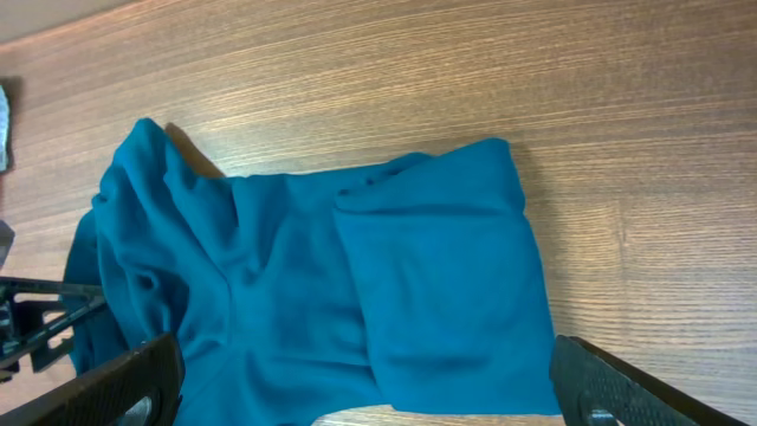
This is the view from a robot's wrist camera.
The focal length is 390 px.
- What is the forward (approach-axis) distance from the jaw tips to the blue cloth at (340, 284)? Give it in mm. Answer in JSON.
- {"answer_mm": 182}
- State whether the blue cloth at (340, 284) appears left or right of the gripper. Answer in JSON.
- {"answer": "left"}
